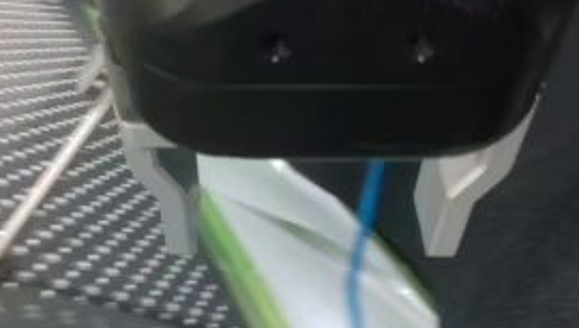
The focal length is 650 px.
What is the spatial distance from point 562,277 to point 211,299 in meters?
0.42

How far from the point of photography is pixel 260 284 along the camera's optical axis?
0.51 meters

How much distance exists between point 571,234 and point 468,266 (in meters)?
0.15

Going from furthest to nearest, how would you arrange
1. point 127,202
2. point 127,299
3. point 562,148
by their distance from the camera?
point 562,148 > point 127,202 > point 127,299

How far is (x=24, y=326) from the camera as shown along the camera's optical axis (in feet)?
0.96

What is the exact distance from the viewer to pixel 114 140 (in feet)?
1.81

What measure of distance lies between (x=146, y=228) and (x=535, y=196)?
0.51 metres

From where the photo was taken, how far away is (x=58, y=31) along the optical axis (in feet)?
2.26

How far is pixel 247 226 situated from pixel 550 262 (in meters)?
0.34

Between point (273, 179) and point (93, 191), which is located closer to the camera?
point (93, 191)

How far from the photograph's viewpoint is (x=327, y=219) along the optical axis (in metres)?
0.86

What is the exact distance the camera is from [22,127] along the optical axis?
45.4 centimetres

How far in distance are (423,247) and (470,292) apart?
168 millimetres

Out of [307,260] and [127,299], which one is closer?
[127,299]

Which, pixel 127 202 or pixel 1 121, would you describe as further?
pixel 127 202

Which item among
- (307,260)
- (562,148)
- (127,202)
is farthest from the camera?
(562,148)

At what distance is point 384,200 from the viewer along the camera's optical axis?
0.99 meters

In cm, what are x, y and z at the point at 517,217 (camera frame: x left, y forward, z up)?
(-27.3, 79.0, -6.5)

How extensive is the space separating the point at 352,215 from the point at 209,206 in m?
0.42

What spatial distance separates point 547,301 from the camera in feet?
2.23

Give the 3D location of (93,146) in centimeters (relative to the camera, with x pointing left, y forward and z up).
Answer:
(15.5, 51.0, 1.4)

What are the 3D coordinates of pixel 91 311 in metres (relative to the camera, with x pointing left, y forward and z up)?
(0.105, 0.337, -0.078)

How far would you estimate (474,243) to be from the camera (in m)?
0.84
